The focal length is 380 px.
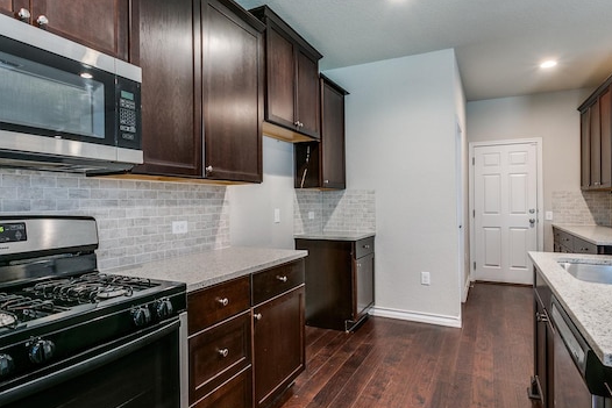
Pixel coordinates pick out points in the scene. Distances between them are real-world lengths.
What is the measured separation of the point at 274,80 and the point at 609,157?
11.1 feet

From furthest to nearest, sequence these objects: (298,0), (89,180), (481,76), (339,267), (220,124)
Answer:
(481,76), (339,267), (298,0), (220,124), (89,180)

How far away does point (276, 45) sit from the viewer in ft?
8.94

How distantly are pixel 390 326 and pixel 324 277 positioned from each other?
80cm

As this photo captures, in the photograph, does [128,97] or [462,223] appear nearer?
[128,97]

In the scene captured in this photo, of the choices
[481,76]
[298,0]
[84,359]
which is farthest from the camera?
[481,76]

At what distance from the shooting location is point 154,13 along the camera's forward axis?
174 centimetres

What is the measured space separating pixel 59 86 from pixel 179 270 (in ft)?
3.05

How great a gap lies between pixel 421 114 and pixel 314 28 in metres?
1.35

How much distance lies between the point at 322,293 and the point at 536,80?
360 cm

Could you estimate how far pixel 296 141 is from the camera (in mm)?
3513

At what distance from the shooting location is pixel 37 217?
1538 mm

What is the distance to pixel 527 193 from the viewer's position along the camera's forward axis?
202 inches

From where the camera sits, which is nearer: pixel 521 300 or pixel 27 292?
pixel 27 292

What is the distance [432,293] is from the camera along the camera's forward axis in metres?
3.63

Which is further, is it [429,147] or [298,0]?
[429,147]

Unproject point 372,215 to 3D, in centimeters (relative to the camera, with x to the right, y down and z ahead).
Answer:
(70, 12, 393)

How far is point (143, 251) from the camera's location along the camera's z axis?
80.2 inches

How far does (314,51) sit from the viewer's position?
3253mm

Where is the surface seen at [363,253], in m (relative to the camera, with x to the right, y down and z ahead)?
(0.56, 0.48, 3.61)

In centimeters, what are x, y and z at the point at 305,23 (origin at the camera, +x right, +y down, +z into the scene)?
(0, -143, 297)

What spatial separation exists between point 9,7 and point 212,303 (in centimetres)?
129

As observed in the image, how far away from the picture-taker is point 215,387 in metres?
1.69
